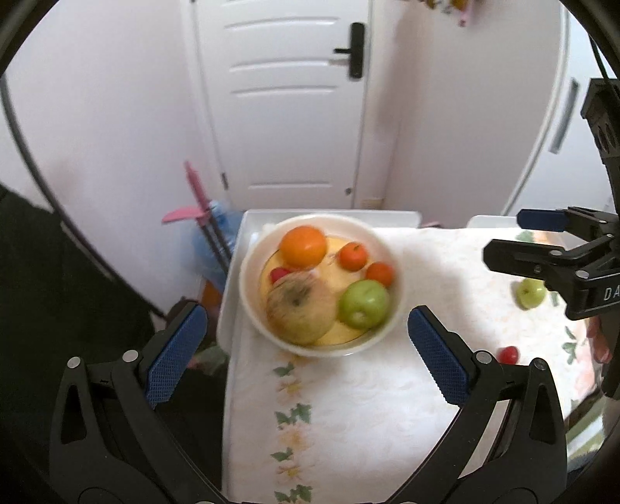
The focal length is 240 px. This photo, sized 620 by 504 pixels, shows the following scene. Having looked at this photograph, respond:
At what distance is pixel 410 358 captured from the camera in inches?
9.35

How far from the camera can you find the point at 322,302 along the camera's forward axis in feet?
0.73

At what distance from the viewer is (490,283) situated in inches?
11.74

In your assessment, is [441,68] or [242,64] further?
[242,64]

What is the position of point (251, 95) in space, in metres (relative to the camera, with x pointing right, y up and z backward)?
(-0.261, 0.655, -0.930)

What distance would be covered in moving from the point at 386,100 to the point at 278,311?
3.595ft

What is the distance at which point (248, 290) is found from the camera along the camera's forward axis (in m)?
0.27

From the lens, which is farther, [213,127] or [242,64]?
[213,127]

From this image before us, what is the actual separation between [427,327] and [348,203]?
140.5cm

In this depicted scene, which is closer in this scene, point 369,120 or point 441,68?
point 441,68

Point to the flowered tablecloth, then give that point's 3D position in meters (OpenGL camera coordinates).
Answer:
(348, 407), at (0.041, -0.176, -0.203)

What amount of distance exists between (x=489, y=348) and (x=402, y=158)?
1.02 m

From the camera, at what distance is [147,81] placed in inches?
21.01

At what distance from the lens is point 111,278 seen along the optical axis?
0.34 meters

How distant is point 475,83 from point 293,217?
61.8 cm

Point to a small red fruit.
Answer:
(278, 274)

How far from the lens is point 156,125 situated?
2.150 feet

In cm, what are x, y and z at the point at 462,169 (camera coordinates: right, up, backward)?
(45.8, 20.6, -58.3)

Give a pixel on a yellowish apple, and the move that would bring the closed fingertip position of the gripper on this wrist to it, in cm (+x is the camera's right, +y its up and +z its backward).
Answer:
[299, 310], offset (-0.8, -3.2, -8.7)

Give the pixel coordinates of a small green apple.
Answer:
[531, 293]

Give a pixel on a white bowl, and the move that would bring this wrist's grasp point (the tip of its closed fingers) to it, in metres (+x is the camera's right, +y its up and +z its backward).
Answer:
(395, 306), offset (0.099, -0.042, -0.122)

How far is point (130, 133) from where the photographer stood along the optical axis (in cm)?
52.5
